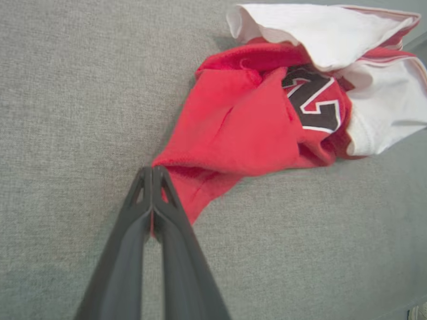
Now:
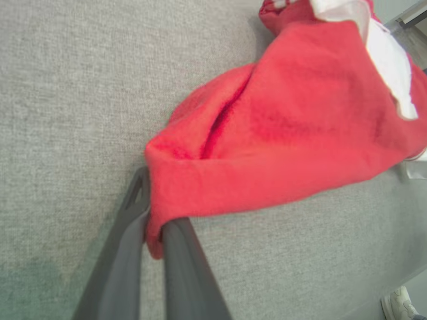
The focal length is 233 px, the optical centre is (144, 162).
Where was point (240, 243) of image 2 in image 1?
[261, 261]
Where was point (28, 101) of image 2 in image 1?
[110, 156]
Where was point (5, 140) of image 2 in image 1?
[98, 185]
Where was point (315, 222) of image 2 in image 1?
[326, 245]
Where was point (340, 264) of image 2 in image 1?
[348, 282]
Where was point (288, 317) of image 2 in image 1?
out of view
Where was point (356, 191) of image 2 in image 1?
[366, 218]
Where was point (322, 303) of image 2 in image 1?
[332, 314]
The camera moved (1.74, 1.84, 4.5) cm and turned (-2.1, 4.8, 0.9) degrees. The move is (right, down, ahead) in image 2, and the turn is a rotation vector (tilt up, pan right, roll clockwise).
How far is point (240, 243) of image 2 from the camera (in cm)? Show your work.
In image 1: (261, 261)
Lens distortion: small
With the camera's turn undone = (261, 261) rotated by (2.1, -4.8, -0.9) degrees = (237, 246)
Shift in x = 237 - 240 = -3 px, too small to triangulate
Depth by eye ≈ 13.2 cm
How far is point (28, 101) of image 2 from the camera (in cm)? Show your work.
In image 1: (110, 156)
Lens distortion: small
With the camera's turn undone = (110, 156) rotated by (2.1, -4.8, -0.9) degrees = (90, 148)
Shift in x = 90 - 28 = 62 px
Pixels from centre = 90 - 144 = -54 px
Depth = (focal length · move right - pixels from centre · move ahead) / shift = (233 · 1.74 - (-54) · 4.5) / 62 = (405.42 - (-243)) / 62 = 648.42 / 62 = 10.5 cm
